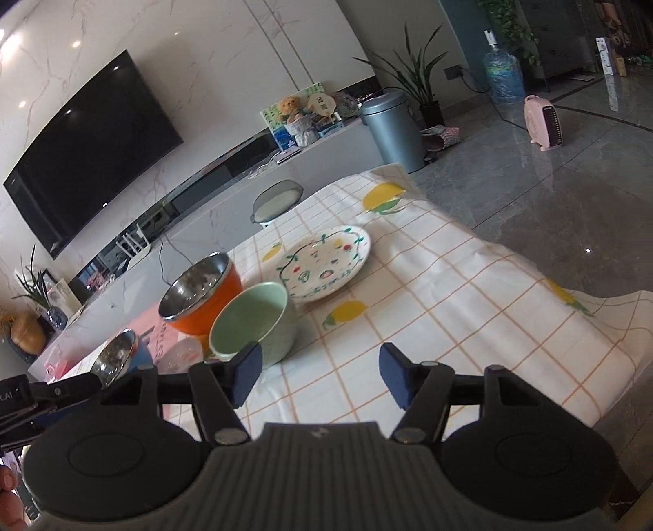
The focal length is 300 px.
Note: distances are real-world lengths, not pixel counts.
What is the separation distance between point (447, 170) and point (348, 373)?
1.280 meters

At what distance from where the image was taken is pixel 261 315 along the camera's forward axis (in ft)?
1.067

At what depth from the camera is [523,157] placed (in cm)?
105.5

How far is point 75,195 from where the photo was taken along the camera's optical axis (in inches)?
51.16

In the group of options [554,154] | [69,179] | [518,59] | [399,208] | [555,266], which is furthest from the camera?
[518,59]

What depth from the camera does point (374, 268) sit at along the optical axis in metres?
0.338

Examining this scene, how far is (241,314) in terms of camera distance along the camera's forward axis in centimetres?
32.3

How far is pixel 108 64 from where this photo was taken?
1023 millimetres

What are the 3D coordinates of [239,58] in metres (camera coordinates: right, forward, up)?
(-0.444, 1.315, 1.180)

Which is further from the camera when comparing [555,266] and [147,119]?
[147,119]

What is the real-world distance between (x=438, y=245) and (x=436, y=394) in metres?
0.263

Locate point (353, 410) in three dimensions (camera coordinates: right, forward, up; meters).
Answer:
(0.025, 0.218, -0.103)

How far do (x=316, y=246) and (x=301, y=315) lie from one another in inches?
5.01

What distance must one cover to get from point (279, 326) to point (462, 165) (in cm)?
130.0

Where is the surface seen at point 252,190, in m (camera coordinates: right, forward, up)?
(-0.340, 1.464, 0.426)

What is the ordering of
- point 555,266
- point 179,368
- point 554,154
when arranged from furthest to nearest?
point 554,154, point 555,266, point 179,368

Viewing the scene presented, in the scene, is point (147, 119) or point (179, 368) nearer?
point (179, 368)

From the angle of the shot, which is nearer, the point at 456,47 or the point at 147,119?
the point at 147,119

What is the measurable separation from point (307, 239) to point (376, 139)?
45.16 inches

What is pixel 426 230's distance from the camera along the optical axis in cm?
34.4

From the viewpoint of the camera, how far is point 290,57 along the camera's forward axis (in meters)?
1.381

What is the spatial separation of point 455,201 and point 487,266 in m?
0.923

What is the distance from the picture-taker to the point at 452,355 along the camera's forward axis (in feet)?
0.695
